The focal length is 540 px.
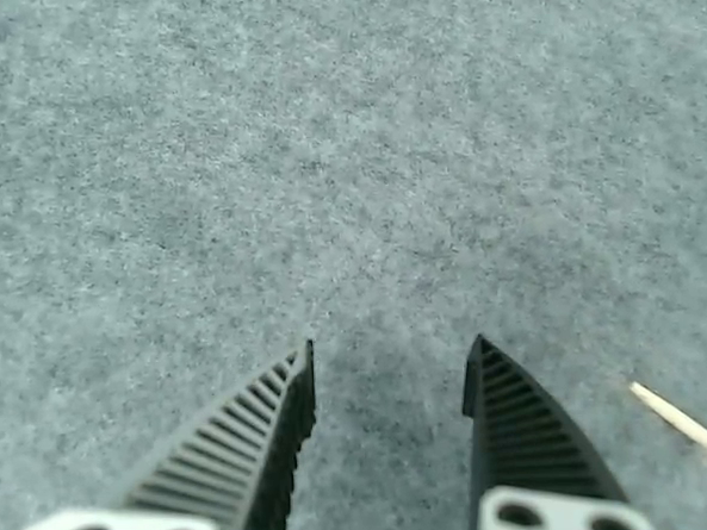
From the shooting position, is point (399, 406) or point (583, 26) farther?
point (583, 26)

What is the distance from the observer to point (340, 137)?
198 mm

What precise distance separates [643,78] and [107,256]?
0.22m

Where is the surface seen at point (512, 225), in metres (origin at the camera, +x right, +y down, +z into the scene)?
(0.058, -0.014, 0.196)

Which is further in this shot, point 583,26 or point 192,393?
point 583,26

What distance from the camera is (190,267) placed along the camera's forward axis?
0.17 m

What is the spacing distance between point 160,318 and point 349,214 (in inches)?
2.78

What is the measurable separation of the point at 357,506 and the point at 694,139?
198mm

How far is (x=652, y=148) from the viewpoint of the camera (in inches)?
8.57

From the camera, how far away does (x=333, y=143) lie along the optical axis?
19.7 centimetres

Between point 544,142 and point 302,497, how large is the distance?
0.512 ft

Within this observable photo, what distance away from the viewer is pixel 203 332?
167mm

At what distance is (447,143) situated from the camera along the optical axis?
0.669 ft

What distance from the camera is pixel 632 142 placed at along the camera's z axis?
0.713 feet

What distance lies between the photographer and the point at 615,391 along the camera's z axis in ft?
0.59

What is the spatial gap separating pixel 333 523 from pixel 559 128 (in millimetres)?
167

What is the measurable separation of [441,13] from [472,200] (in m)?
0.09

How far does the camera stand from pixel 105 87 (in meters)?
0.19

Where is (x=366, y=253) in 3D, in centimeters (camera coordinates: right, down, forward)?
(0.5, -0.4, 18.4)

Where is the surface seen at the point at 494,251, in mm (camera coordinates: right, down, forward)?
(50, -5, 192)
